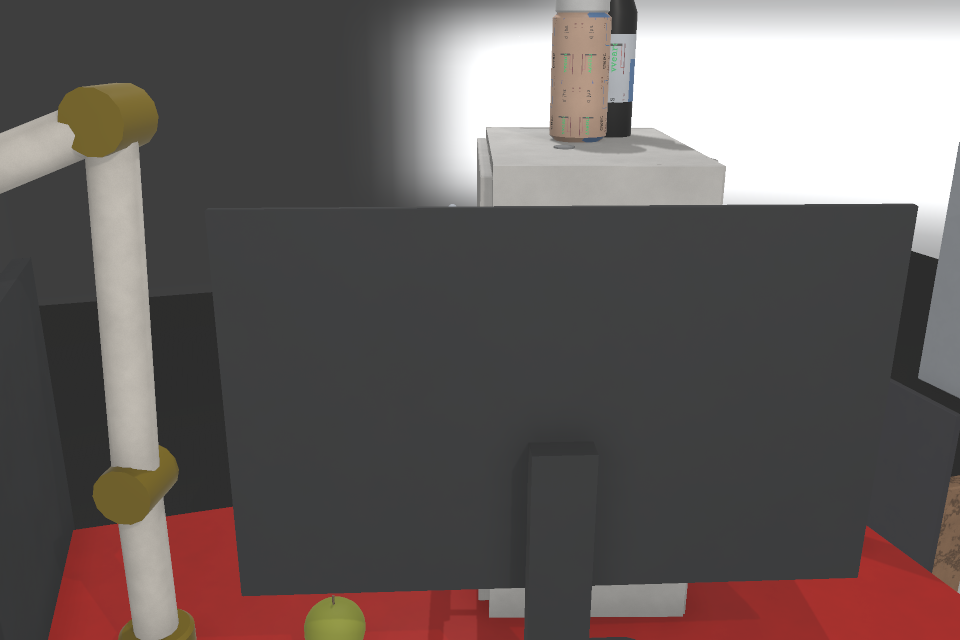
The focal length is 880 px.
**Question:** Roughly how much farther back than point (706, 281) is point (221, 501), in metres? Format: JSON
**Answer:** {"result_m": 2.305}

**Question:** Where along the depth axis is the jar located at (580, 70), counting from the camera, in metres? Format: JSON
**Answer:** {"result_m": 0.945}

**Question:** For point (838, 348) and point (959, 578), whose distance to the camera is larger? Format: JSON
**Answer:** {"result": "point (959, 578)"}

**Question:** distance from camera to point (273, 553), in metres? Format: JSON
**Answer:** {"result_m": 0.761}

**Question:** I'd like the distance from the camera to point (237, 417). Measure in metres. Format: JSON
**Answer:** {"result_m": 0.719}

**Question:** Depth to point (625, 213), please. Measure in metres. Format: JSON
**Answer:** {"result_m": 0.683}

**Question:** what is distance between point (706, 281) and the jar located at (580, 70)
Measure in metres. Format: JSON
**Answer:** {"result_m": 0.347}

